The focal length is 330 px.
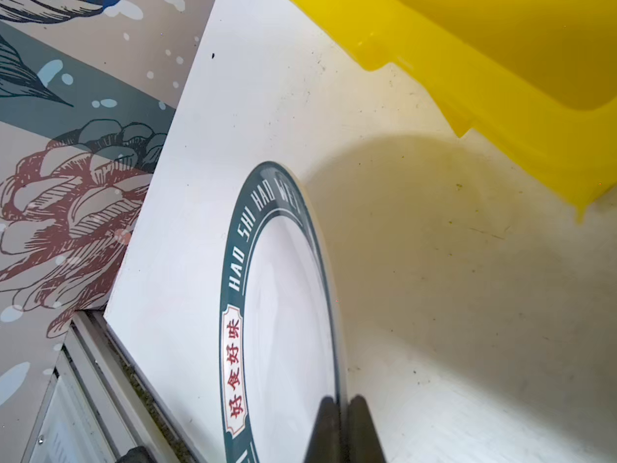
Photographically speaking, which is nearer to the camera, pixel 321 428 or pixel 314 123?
pixel 321 428

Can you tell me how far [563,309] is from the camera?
0.13m

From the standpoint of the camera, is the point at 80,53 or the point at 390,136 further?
the point at 80,53

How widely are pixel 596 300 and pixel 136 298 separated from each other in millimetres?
384

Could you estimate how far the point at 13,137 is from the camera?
0.36 metres

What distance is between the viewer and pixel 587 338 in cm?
12.7

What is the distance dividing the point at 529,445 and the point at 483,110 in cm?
13.5

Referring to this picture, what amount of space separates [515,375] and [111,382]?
0.38 metres

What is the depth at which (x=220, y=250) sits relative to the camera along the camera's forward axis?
0.29 m

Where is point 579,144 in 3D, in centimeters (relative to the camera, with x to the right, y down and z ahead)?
(5.9, -1.8, 6.6)

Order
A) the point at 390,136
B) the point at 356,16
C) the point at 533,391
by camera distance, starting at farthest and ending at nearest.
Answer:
the point at 390,136
the point at 533,391
the point at 356,16

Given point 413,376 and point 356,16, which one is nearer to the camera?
point 356,16

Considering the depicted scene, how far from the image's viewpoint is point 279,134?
0.890 ft

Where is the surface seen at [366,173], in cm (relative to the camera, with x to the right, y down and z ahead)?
(3.8, -3.6, 21.1)

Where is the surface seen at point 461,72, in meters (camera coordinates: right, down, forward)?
(0.041, -0.040, 0.085)

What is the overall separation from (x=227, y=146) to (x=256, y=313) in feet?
0.60

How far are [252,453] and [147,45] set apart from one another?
1.422 ft

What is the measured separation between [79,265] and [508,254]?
47.7cm

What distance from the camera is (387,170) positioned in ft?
0.66

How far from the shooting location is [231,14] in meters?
0.35

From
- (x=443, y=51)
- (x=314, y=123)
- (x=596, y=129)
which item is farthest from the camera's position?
(x=314, y=123)

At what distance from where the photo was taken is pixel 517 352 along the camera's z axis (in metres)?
0.14

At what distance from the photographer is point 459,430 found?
0.15 meters
